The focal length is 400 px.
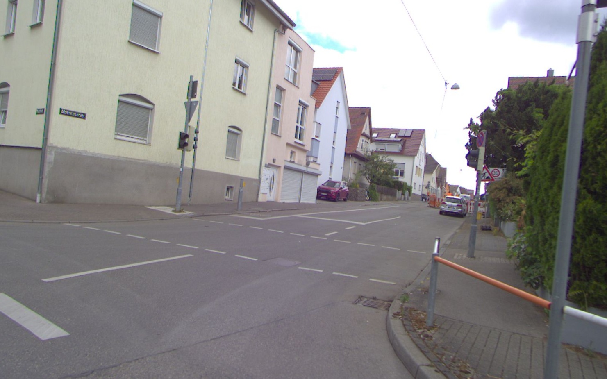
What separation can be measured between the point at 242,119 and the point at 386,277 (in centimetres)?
1332

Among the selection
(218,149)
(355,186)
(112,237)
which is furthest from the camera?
(355,186)

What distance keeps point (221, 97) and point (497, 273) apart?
1317 centimetres

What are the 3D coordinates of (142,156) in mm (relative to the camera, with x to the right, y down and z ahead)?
(-5747, -1144, 14370)

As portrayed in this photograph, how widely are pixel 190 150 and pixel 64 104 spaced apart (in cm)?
408

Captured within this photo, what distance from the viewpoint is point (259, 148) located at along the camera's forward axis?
68.9 feet

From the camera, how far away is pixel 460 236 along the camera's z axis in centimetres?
1600

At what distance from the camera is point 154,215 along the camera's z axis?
1289cm

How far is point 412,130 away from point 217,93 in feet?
194

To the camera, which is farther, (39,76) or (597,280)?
(39,76)

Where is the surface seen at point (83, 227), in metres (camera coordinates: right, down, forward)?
(-5.32, 0.89, 9.69)

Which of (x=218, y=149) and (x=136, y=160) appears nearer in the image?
(x=136, y=160)

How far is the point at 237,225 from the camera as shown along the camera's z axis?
1270 centimetres

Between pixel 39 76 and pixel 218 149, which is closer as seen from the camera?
pixel 39 76

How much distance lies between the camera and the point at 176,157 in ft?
50.9

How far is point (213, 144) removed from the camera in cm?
1743

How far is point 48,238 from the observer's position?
797 centimetres

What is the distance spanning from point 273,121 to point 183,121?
24.3ft

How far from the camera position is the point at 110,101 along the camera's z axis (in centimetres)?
1327

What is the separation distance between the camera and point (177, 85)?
50.1 ft

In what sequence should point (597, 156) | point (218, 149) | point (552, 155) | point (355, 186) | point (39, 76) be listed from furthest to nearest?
point (355, 186), point (218, 149), point (39, 76), point (552, 155), point (597, 156)

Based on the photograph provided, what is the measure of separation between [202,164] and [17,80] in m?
6.87

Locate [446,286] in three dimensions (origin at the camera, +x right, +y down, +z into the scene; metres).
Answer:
(2.58, 1.68, 7.34)
